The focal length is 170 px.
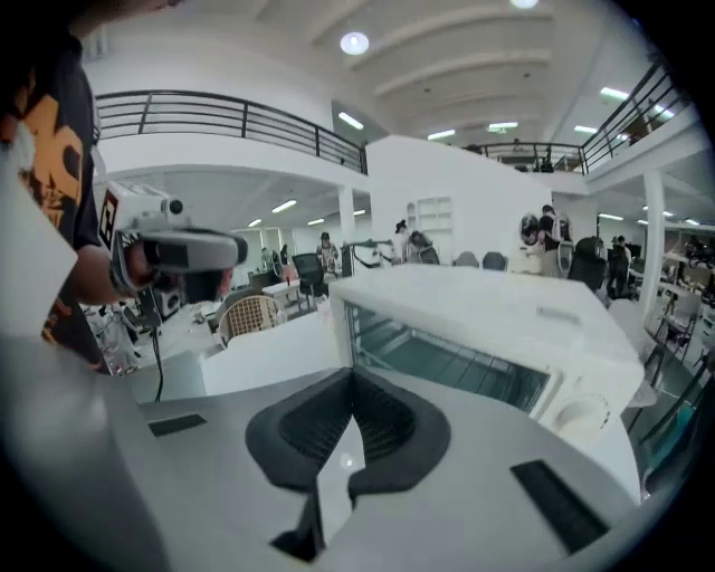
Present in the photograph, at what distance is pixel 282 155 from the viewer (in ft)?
7.418

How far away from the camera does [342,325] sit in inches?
13.72

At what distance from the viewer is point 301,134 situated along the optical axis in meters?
2.664

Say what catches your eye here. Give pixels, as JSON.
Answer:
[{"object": "wire rack", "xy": [447, 361]}]

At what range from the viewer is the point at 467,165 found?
2.512 meters

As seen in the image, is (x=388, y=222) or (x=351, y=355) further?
(x=388, y=222)

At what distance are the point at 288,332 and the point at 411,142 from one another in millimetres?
4356

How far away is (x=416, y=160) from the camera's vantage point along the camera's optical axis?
306.4 centimetres

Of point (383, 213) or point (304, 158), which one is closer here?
point (304, 158)

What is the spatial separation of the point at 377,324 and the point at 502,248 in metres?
3.502

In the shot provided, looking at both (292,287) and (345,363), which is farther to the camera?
(292,287)

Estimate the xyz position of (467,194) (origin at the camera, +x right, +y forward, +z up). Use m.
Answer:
(2.163, 2.676, 1.707)

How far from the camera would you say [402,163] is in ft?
10.689

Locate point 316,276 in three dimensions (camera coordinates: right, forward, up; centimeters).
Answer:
(-64.1, 277.8, 11.9)

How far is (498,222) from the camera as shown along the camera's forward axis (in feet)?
8.081

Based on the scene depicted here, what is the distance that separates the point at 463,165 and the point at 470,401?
3967mm

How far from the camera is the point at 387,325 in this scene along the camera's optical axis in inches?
17.07

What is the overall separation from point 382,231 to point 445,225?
4.759 feet
